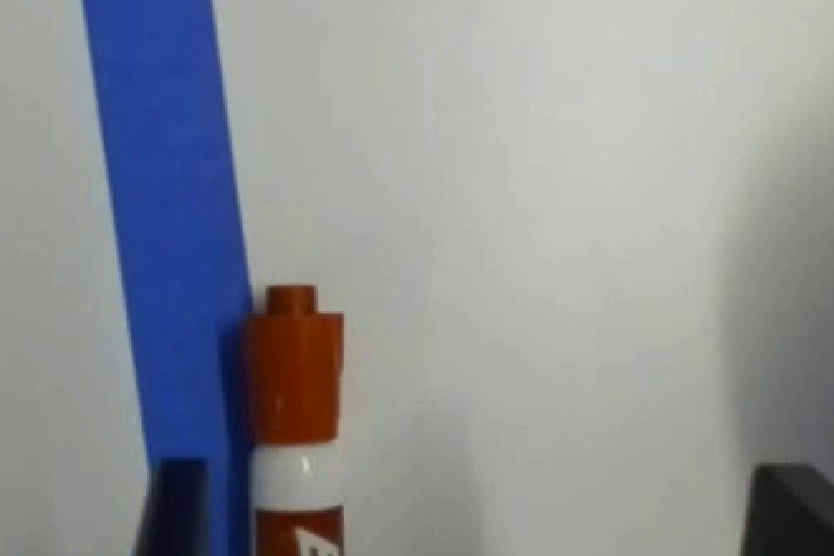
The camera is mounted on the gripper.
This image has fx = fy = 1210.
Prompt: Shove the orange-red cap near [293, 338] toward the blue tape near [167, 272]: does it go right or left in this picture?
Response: Left.

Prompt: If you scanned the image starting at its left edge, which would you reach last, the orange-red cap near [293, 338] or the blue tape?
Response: The orange-red cap.

